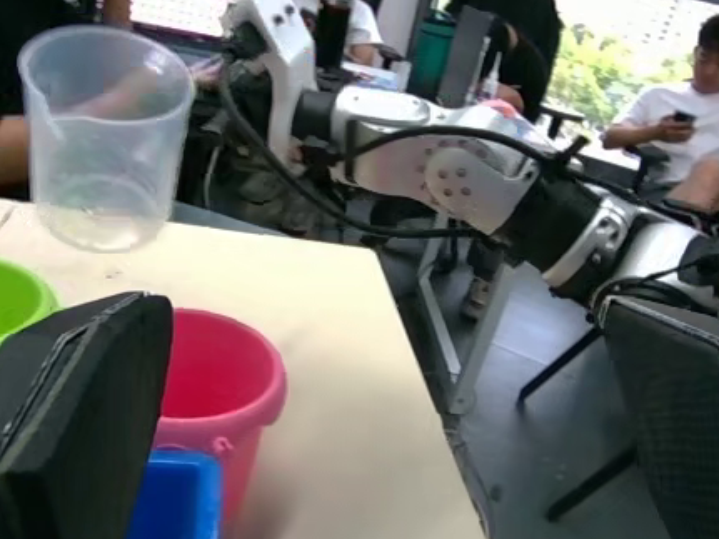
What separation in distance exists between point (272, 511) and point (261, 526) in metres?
0.013

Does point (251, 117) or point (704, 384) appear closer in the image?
point (704, 384)

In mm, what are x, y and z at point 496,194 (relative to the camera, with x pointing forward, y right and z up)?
(377, 79, 43)

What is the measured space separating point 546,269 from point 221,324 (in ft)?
0.637

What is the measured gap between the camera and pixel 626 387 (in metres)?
0.097

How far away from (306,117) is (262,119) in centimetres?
2.9

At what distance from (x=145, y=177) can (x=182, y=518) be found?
0.179 metres

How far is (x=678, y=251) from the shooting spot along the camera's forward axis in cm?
35.9

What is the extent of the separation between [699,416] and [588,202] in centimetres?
31.9

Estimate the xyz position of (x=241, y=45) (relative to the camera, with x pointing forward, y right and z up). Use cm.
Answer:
(37.9, -6.8, 12.9)

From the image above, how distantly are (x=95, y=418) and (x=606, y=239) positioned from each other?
0.347m

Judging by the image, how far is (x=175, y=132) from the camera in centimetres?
35.0

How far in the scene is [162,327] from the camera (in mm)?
99

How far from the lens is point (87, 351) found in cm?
7.2

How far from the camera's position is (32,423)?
6.2 centimetres

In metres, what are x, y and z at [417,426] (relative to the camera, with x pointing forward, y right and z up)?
(0.461, 0.041, -0.111)

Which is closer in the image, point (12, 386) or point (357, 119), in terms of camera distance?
point (12, 386)

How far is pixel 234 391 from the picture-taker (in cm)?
37.7

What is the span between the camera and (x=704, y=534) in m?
0.074

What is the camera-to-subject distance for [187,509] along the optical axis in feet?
0.944
